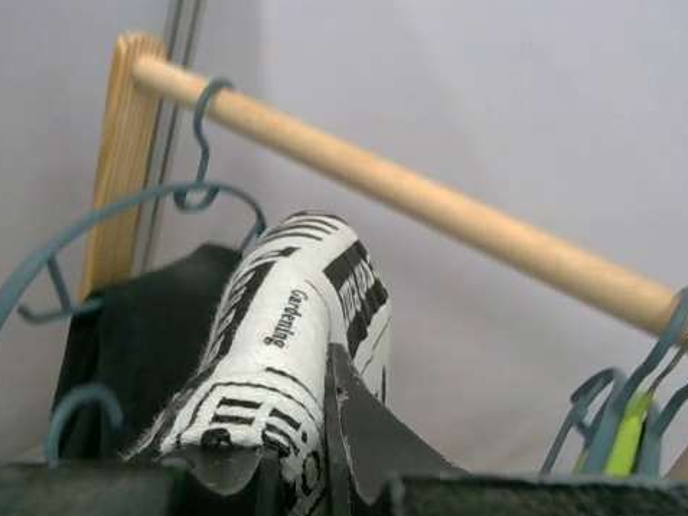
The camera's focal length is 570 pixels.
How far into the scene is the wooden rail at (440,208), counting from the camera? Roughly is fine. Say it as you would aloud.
Fifteen inches
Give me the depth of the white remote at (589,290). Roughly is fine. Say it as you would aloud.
No white remote in view
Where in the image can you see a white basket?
Not in this picture
